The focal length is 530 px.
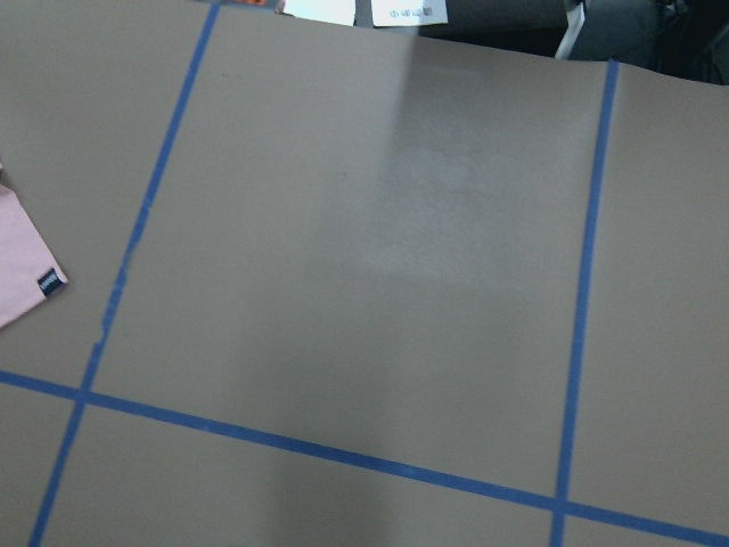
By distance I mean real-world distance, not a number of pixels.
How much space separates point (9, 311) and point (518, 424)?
0.454m

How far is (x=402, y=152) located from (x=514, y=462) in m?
0.288

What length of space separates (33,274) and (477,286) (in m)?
0.400

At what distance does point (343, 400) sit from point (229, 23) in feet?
1.294

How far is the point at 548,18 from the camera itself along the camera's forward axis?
1.822ft

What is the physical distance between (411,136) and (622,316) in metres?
0.247

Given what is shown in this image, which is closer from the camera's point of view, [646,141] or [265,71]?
[646,141]

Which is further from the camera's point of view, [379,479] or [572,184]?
[572,184]

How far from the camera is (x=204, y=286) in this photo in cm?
46.9

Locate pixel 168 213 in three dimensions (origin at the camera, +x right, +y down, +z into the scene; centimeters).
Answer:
(-18.4, -5.4, 48.9)

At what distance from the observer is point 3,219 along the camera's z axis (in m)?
0.494

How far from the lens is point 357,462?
1.399 ft

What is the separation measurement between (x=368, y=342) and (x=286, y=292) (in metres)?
0.085

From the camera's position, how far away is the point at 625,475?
41.6 centimetres

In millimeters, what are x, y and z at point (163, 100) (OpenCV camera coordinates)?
(-200, -169, 519)

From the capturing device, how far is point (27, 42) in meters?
0.544

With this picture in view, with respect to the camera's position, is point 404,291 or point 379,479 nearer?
point 379,479

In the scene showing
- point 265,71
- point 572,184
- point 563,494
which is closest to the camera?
point 563,494

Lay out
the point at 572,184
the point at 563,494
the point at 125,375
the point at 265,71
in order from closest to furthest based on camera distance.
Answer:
the point at 563,494, the point at 125,375, the point at 572,184, the point at 265,71

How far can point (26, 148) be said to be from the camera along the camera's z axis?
512 mm

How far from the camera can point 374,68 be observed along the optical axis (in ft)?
1.705

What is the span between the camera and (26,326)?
46.6 centimetres

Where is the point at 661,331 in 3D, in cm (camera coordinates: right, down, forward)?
(24.9, 5.0, 44.4)
